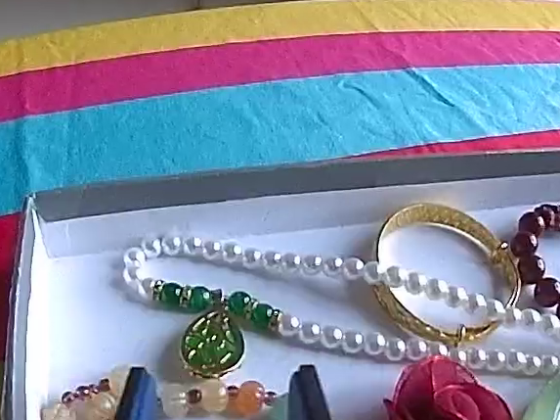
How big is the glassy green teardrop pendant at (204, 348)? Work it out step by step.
Actual span ≈ 2.1 cm
Opposite edges: (182, 362), (239, 328)
Span in the image = √((239 - 182)² + (362 - 328)²) = 66 px
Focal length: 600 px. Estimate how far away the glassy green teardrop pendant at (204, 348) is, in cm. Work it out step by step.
Depth = focal length × actual span / span in the image = 600 × 2.1 / 66 = 19.1 cm
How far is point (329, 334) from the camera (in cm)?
19.0
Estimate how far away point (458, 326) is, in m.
0.189
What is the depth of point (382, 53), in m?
0.329
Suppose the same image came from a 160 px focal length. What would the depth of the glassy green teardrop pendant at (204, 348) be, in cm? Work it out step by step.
Depth = focal length × actual span / span in the image = 160 × 2.1 / 66 = 5.1 cm
